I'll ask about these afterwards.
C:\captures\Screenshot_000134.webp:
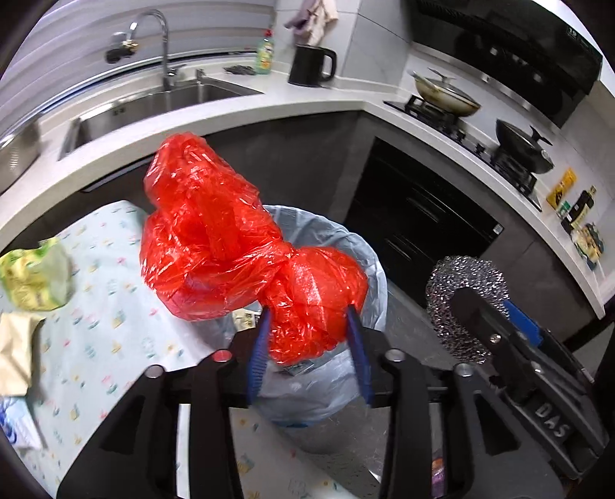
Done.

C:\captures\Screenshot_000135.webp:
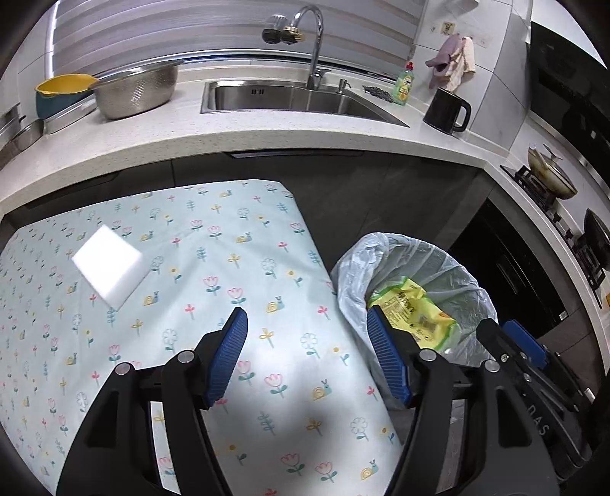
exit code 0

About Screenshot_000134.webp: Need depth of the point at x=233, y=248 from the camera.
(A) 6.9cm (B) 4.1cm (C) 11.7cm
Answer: (C)
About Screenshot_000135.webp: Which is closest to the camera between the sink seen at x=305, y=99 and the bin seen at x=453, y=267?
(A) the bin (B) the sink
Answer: (A)
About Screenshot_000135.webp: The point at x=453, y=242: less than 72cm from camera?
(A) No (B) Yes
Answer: (A)
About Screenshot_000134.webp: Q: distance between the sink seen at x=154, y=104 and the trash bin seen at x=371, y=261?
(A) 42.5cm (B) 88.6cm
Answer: (B)
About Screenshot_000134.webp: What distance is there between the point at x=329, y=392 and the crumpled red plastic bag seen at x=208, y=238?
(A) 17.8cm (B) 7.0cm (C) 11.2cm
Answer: (A)
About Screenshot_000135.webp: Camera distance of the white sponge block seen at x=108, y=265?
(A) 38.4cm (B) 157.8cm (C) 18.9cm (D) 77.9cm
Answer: (C)
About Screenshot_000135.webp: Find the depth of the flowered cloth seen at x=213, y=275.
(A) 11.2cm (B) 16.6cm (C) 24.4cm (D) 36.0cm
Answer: (C)
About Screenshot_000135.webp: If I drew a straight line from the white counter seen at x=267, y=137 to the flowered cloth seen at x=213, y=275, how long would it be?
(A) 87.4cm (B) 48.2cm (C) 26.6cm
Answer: (C)
